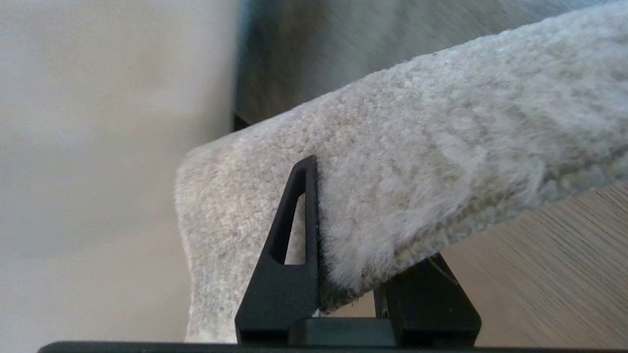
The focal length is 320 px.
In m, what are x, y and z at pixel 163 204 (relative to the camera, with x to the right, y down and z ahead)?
(-0.135, 0.024, 0.281)

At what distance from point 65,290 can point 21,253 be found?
0.193 feet

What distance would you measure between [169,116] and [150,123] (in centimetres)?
1.5

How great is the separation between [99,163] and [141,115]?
4.4cm

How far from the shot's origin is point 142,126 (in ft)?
0.747

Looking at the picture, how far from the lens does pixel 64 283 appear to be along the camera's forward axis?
9.72 inches

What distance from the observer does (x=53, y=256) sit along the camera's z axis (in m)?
0.227

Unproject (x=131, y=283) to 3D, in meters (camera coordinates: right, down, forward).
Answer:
(-0.179, 0.103, 0.304)

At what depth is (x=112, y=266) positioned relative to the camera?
10.82 inches

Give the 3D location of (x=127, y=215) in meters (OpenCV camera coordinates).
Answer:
(-0.154, 0.031, 0.257)

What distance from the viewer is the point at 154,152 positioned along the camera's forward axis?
0.808 ft

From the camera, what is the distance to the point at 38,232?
210 millimetres

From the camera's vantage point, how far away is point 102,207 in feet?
0.777

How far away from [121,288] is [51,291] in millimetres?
63

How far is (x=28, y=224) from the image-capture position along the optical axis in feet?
0.664

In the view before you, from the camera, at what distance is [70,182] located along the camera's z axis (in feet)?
0.687

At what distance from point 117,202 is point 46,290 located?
84 mm
